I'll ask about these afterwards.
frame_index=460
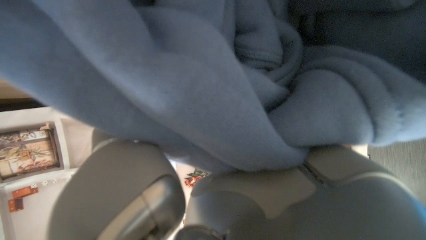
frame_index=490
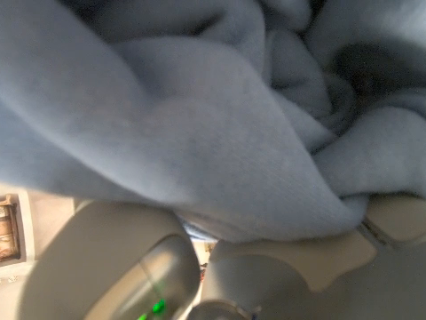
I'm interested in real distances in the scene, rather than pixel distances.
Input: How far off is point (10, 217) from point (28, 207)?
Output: ~0.038 meters
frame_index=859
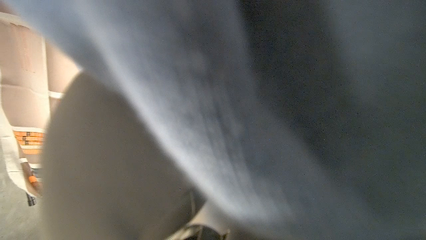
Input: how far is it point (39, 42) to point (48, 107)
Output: ~0.204 meters
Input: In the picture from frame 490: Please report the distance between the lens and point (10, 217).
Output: ~0.489 meters
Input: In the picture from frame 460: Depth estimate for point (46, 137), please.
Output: ~0.441 meters
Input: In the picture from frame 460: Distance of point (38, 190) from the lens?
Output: ~0.444 meters
